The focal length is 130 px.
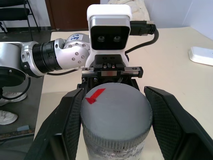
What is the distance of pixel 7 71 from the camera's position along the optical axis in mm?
218

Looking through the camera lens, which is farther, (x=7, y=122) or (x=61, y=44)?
(x=7, y=122)

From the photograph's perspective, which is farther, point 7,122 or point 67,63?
point 7,122

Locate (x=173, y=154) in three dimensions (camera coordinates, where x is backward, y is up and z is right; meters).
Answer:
(-0.064, -0.038, 0.033)

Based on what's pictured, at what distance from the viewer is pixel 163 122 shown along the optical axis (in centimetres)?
7.3

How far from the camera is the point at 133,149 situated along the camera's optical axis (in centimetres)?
7.9

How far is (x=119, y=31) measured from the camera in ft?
0.452

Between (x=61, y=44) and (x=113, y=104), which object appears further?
(x=61, y=44)

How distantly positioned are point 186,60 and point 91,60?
505mm

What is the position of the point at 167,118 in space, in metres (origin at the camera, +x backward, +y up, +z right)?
(-0.069, -0.021, 0.032)

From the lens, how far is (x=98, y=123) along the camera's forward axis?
0.079 m

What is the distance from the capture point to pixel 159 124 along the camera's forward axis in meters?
0.079

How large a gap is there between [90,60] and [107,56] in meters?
0.029

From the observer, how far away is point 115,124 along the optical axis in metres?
0.078

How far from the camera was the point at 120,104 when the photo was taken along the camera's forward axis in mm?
89

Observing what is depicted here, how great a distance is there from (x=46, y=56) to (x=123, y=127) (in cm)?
20.7

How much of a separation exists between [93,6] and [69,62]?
0.434 feet
